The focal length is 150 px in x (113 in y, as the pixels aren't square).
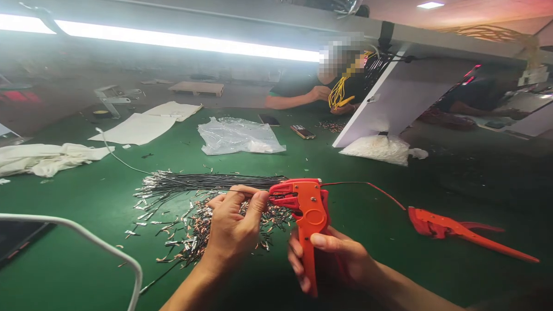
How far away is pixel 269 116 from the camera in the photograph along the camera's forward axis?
747 millimetres

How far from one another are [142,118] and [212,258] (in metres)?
0.697

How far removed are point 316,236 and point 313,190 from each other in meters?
0.068

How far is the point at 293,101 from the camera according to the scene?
2.536 feet

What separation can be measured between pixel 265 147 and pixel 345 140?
0.289 metres

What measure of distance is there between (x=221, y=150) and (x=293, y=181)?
298 millimetres

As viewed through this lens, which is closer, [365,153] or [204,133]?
[204,133]

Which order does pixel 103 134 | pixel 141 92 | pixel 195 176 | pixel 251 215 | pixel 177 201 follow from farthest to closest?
pixel 141 92
pixel 103 134
pixel 195 176
pixel 177 201
pixel 251 215

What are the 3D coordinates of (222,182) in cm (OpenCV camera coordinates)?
(-12.4, 8.3, 32.2)

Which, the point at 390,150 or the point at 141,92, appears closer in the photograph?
the point at 390,150

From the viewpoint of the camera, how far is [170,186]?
297 millimetres

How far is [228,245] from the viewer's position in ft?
0.462

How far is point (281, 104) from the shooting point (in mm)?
796

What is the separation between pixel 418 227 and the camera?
0.305 meters

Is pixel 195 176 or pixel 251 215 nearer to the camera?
pixel 251 215

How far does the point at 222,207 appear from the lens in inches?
6.16

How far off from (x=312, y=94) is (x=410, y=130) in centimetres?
61.2

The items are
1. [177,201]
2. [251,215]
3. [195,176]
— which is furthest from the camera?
[195,176]

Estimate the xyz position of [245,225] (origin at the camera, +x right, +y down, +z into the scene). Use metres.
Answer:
(-0.033, 0.099, 0.150)

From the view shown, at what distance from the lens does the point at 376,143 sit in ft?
1.561

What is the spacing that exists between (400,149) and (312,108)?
62.7 cm

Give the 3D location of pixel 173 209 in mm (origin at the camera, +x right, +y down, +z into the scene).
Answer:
(-197, 138, 260)

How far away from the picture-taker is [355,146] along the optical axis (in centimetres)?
50.8
